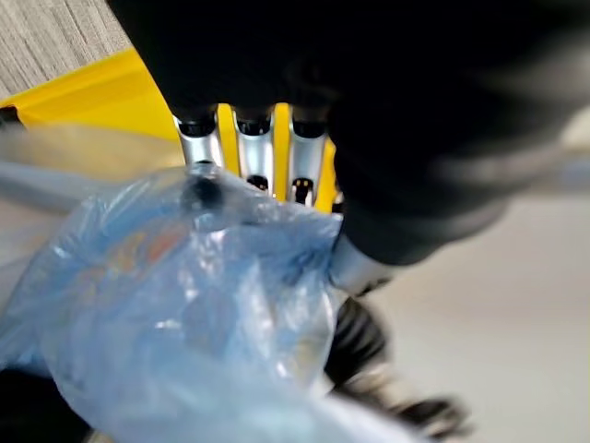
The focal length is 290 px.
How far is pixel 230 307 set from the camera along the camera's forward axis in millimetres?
91

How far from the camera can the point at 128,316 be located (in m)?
0.097

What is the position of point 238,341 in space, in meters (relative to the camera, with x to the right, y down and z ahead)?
(-0.019, 0.032, 0.088)

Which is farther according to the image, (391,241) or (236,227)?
(236,227)

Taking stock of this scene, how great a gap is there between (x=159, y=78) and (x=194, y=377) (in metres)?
0.089

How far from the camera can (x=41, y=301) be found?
4.68 inches

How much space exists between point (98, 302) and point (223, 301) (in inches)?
2.02

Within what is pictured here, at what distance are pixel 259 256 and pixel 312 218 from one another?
22 mm

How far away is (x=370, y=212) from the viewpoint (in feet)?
0.227

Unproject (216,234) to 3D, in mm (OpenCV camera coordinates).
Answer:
(-30, -1, 103)

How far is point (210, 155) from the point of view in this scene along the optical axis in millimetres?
129

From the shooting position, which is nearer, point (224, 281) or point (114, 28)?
point (224, 281)

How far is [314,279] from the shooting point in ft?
0.305

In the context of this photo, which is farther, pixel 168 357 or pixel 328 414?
pixel 328 414

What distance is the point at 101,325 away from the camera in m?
0.099

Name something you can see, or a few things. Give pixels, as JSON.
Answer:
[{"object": "bag", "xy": [185, 315]}]

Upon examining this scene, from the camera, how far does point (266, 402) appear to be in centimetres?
9.7
